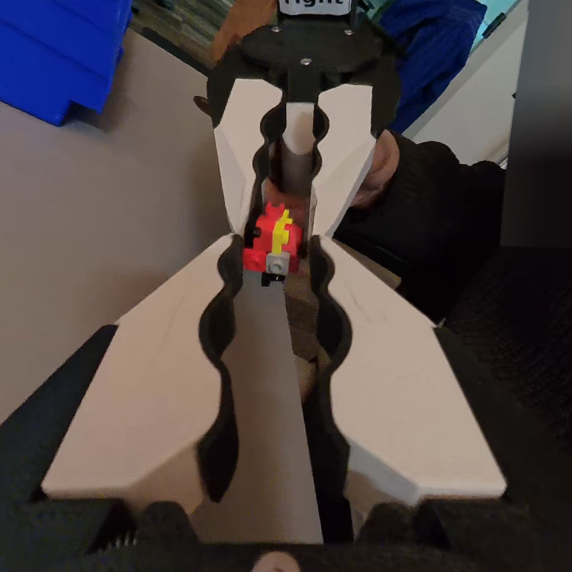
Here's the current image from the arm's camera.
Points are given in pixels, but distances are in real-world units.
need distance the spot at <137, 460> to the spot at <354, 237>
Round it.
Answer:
32 cm.
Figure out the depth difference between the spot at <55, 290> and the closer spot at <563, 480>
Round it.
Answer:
15 cm.
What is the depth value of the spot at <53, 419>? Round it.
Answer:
7 cm.
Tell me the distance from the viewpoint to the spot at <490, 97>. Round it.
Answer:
255 cm.
